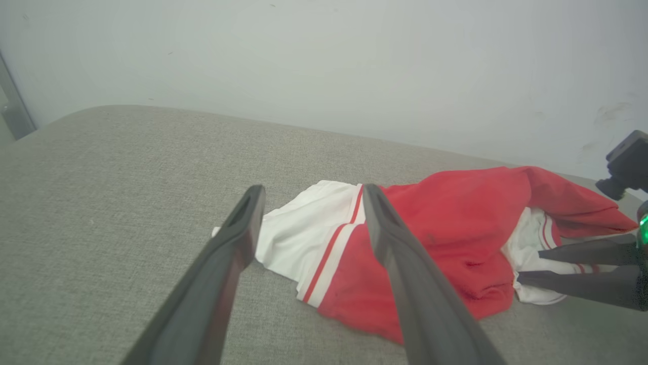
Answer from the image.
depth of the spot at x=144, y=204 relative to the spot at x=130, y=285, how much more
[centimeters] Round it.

Something like 6 centimetres.

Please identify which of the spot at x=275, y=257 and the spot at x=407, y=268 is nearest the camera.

The spot at x=407, y=268.

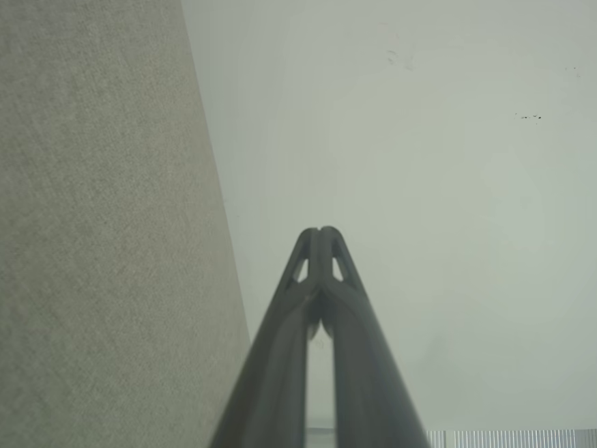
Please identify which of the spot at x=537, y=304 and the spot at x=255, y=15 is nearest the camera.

The spot at x=255, y=15.

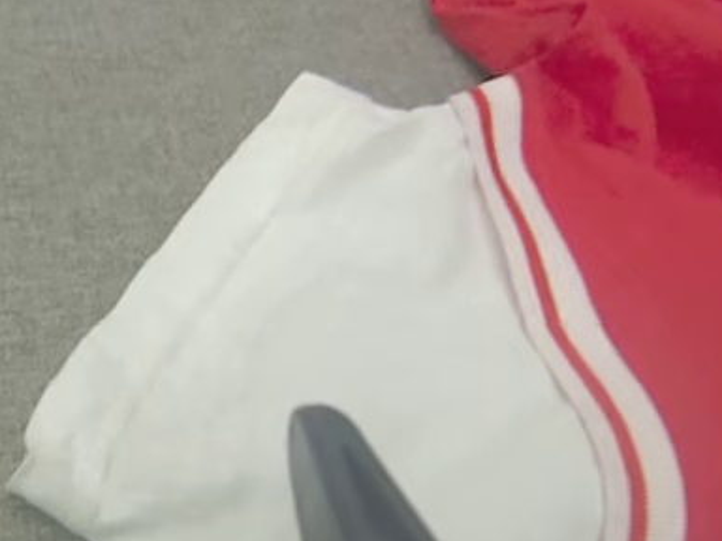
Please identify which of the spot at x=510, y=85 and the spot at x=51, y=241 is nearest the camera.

The spot at x=51, y=241.

